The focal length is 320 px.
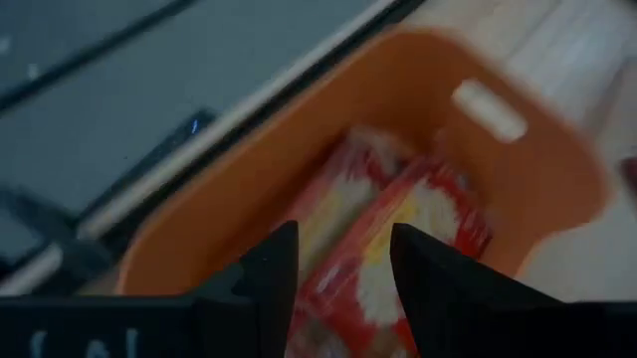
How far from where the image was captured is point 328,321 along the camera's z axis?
0.636 feet

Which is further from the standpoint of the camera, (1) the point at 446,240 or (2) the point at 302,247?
(1) the point at 446,240

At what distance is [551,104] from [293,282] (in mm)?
425

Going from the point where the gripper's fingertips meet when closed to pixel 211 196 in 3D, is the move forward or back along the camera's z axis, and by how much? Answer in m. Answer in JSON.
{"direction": "forward", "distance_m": 0.061}

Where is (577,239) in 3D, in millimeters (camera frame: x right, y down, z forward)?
(260, 58, 322)

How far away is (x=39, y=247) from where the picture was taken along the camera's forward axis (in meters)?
0.239

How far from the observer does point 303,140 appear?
0.726 ft

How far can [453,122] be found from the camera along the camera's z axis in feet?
0.910

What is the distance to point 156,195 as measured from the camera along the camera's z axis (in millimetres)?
268

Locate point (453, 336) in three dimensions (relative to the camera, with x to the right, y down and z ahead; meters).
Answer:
(0.028, 0.033, 0.068)

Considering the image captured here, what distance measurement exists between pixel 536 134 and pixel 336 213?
160 millimetres

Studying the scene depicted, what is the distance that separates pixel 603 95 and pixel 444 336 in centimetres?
49.1

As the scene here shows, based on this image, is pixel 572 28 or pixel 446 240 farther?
pixel 572 28

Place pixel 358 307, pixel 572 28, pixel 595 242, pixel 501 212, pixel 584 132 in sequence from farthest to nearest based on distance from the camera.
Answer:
pixel 572 28 > pixel 584 132 > pixel 595 242 > pixel 501 212 > pixel 358 307

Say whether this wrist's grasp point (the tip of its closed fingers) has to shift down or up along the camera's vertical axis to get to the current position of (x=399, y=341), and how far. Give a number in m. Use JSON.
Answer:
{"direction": "down", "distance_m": 0.079}

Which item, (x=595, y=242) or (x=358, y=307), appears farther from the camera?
(x=595, y=242)

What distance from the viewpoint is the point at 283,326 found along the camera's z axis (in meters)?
0.080

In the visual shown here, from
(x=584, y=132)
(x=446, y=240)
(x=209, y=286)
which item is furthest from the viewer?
(x=584, y=132)

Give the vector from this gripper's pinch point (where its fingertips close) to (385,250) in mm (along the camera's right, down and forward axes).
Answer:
(32, 25, 101)

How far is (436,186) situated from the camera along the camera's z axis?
242 millimetres

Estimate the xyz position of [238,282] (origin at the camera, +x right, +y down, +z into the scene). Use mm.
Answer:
(-16, 20, 64)

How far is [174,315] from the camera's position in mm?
34

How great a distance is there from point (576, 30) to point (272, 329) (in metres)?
0.577

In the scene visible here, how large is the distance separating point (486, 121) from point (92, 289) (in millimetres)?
330

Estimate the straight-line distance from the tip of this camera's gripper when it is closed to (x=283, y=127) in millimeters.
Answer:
95

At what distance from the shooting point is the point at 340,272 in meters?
0.195

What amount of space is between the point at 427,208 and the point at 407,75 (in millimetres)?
112
